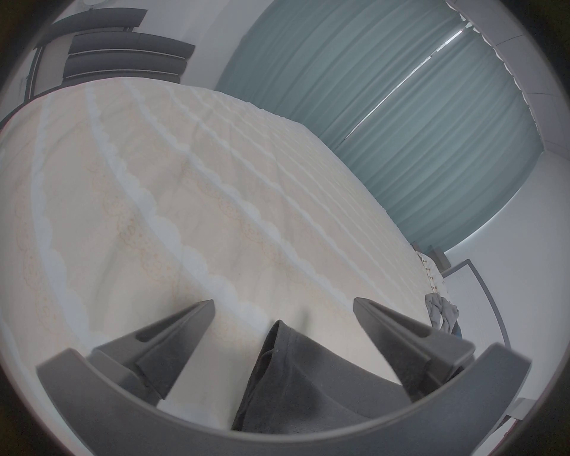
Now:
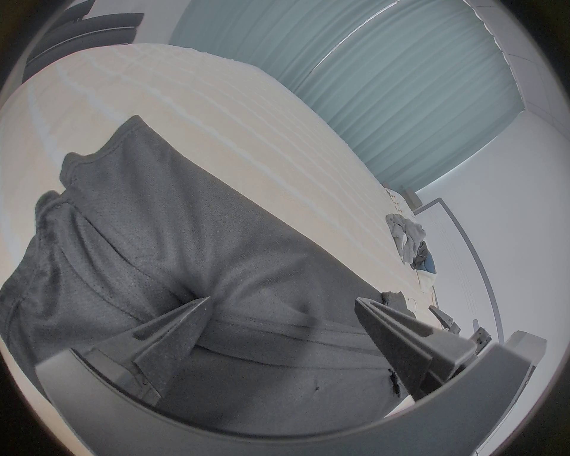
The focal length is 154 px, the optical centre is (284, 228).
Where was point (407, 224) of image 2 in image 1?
[444, 305]
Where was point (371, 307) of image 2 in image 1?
on the gripper
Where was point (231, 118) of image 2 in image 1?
[331, 244]
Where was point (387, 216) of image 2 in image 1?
[426, 298]
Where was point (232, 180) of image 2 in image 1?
[354, 353]
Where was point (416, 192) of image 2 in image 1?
[445, 253]
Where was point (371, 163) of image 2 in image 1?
[404, 224]
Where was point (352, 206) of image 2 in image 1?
[409, 311]
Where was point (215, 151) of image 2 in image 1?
[338, 320]
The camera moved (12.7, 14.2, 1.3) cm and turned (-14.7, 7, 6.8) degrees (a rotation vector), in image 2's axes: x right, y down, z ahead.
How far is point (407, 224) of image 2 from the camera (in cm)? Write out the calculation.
Same point in image 1: (444, 305)
Lens distortion: too large to triangulate
Depth: about 55.0 cm
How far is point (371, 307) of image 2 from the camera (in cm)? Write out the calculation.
Same point in image 1: it moves with the camera, so can't triangulate
Depth: about 7.7 cm
